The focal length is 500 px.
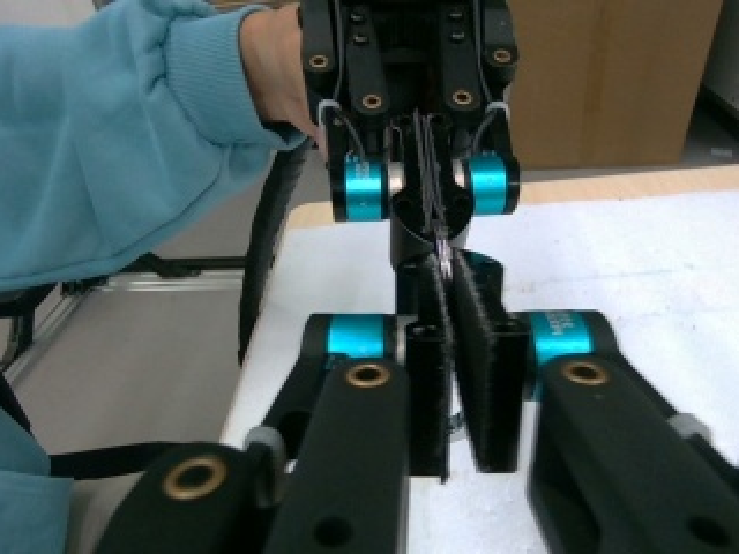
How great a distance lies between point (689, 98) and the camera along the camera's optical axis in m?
1.839

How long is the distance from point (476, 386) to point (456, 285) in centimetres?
2.2

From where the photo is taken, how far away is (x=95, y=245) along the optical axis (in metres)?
0.326

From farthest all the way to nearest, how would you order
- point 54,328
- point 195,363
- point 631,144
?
point 631,144, point 54,328, point 195,363

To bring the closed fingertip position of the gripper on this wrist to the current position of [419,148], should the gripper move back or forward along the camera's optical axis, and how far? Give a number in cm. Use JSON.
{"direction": "forward", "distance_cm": 3.2}

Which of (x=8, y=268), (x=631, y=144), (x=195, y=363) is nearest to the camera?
(x=8, y=268)

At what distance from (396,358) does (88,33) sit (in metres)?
0.290

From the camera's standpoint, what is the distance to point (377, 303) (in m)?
0.465

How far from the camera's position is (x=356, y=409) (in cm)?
6.5

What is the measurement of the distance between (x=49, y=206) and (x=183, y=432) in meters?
1.063

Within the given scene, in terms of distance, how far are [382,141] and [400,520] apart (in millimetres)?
117

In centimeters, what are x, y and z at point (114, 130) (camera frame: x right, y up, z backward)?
(-14.4, 8.3, -28.9)

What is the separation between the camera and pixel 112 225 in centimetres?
31.4

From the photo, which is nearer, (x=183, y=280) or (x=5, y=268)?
(x=5, y=268)

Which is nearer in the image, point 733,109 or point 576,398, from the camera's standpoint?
point 576,398

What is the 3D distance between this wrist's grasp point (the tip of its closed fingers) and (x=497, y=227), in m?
0.446

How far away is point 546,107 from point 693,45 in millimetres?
532

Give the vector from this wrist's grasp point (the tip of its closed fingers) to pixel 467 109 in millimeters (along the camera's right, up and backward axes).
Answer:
(16, 58, -37)

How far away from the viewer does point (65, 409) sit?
136.9cm

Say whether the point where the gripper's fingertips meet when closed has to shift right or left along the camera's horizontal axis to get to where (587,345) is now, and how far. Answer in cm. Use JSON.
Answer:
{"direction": "right", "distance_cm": 2.3}

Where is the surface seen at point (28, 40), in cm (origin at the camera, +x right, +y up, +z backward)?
(-19.0, 13.2, -28.6)

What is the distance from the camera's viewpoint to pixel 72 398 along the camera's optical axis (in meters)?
1.401

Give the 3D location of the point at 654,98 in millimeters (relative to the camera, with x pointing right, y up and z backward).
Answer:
(1083, 679, -1843)

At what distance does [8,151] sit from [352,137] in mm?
259

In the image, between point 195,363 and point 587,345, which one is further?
point 195,363

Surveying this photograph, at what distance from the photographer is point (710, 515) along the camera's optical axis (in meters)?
0.045

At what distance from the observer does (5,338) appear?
5.169ft
